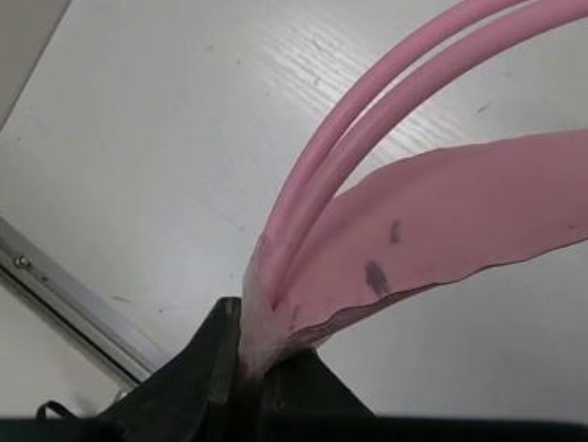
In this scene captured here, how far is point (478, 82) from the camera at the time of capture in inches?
15.73

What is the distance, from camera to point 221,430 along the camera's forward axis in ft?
0.27

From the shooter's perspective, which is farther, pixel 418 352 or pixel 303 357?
pixel 418 352

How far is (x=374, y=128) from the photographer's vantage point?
0.367 feet

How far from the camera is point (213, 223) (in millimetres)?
446

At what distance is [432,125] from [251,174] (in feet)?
0.42

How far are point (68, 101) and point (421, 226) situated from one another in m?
0.42

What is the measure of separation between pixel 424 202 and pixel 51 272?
1.460 feet

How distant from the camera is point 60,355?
0.47 meters

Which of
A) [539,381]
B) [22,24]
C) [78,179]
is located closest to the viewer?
[539,381]

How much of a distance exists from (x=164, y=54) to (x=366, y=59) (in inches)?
5.68

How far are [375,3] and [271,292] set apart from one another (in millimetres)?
343

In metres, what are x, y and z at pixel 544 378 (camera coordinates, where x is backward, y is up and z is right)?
(-0.401, -0.103, 0.164)

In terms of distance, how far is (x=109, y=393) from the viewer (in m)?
0.47

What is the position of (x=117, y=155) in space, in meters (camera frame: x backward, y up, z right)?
(-0.460, 0.048, -0.131)

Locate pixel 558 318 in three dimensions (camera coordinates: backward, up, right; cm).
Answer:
(-39.7, -6.3, 17.0)

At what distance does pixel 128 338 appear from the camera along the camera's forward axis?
48.0cm

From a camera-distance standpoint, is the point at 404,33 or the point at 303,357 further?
the point at 404,33

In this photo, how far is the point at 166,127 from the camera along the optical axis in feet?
1.48

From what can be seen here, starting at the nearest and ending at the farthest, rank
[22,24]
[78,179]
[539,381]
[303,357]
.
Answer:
[303,357] → [539,381] → [22,24] → [78,179]

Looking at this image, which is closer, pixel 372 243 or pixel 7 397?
pixel 372 243

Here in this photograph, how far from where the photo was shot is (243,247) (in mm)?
442

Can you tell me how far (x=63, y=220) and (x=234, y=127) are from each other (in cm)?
15.4
